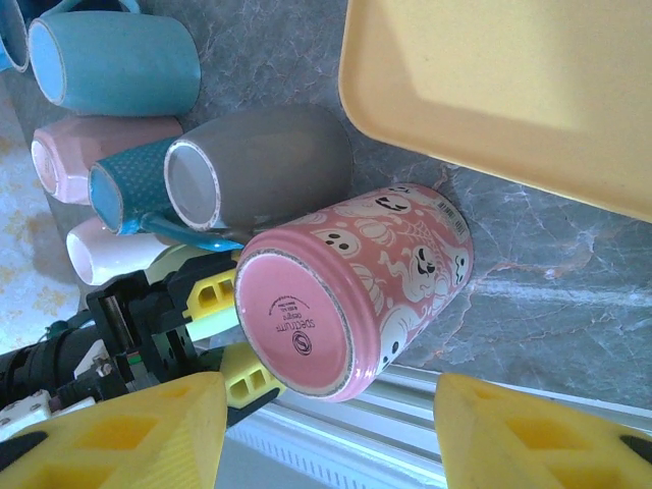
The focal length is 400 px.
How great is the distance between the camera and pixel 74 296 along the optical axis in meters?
0.77

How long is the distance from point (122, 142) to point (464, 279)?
0.30 meters

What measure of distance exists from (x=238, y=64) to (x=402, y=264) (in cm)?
22.5

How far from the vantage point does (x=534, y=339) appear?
23.2 centimetres

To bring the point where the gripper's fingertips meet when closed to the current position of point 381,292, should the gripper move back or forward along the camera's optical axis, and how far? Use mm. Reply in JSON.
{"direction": "forward", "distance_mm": 76}

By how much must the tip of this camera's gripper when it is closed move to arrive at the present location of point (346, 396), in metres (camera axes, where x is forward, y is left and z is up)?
(0.082, -0.007, -0.034)

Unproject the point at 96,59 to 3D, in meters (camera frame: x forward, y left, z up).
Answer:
(0.284, 0.168, 0.131)

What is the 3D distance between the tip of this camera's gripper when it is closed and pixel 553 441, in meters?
0.05

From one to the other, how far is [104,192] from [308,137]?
0.16m

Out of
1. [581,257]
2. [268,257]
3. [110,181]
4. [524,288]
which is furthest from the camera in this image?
[110,181]

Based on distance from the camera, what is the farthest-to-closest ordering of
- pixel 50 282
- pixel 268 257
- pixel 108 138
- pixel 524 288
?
pixel 50 282
pixel 108 138
pixel 524 288
pixel 268 257

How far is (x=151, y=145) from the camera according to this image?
31.1cm

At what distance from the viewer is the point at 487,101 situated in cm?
20.7

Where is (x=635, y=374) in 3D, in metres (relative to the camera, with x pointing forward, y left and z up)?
(0.204, -0.158, -0.069)

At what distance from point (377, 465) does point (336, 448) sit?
47 mm

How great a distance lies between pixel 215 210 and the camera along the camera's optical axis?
0.22 metres

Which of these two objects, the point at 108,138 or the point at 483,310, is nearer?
the point at 483,310

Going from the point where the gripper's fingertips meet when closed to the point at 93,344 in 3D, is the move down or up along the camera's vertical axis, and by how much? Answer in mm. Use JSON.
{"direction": "down", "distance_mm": 22}

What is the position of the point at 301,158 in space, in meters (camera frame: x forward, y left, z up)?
(0.244, 0.018, 0.051)

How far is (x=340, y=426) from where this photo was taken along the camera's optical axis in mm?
369

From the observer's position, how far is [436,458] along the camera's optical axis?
0.31m

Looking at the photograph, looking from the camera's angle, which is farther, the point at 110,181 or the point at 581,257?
the point at 110,181

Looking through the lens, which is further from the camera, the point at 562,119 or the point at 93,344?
the point at 93,344

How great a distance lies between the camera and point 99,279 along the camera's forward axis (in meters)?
0.36

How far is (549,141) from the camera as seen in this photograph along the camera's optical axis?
19.5 centimetres

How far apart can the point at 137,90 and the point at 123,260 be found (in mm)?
151

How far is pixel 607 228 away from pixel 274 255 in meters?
0.16
